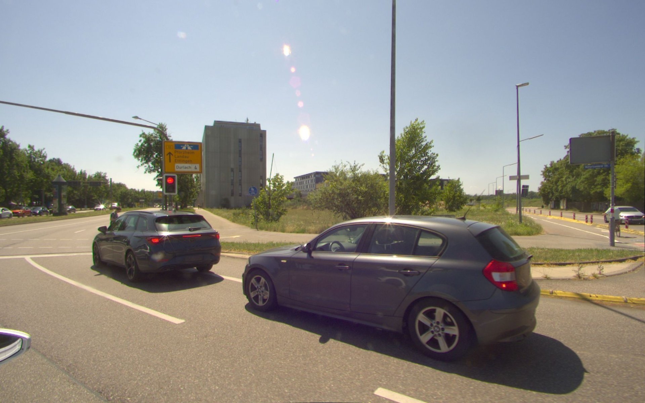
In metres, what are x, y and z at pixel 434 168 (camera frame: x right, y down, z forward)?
(6.10, -2.05, 17.94)

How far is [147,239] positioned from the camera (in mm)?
6629

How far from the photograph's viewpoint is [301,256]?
448 centimetres

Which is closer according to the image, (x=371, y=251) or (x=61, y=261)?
(x=371, y=251)

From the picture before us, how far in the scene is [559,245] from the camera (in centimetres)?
1362

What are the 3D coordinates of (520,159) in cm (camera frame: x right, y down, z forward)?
(1137, -269, 1899)

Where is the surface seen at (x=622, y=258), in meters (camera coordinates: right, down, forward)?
(8.79, 1.42, 9.66)

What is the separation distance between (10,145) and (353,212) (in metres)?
57.0

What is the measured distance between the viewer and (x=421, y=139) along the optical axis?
18217 millimetres

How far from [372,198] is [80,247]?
44.7 ft

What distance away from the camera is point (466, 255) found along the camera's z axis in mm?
3342

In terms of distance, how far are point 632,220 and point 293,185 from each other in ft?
88.2

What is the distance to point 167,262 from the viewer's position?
254 inches

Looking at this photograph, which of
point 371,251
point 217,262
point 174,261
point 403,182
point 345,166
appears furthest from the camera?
point 345,166

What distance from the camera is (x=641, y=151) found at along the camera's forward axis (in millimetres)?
52359

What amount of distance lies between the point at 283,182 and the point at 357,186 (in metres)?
6.57

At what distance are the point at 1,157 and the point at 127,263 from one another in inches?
2288

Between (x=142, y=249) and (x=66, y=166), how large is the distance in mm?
90318

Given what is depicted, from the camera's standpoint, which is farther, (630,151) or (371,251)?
(630,151)

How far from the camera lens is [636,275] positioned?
7.81 meters

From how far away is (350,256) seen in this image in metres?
4.01

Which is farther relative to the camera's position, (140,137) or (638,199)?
(638,199)

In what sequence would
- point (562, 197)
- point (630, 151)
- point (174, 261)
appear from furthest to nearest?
point (562, 197) > point (630, 151) > point (174, 261)
